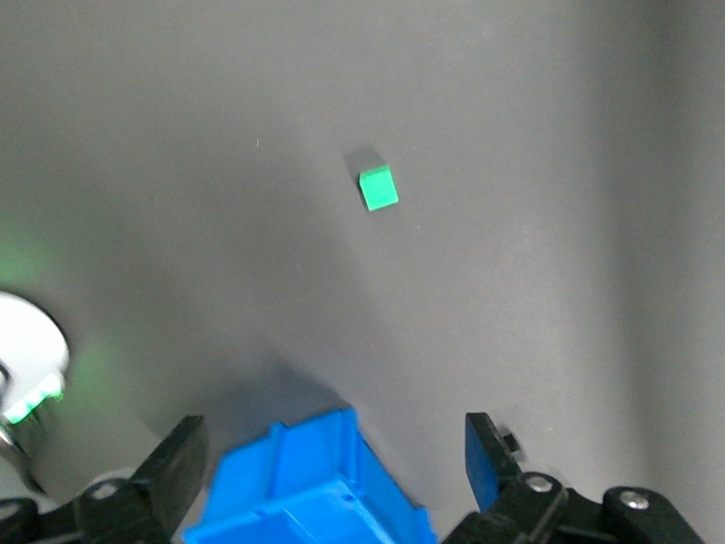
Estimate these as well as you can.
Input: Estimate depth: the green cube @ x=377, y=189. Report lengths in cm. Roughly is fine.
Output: 50 cm
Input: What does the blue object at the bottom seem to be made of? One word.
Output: Plastic
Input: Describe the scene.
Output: A plain grey surface is seen from above, with a small green cube resting on it. A blue, angular object that looks like a plastic bin sits at the bottom between black gripper fingers. At the left edge is a rounded white object with a green glow.
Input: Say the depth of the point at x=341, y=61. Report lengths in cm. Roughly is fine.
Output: 46 cm
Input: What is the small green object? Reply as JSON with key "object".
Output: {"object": "cube"}
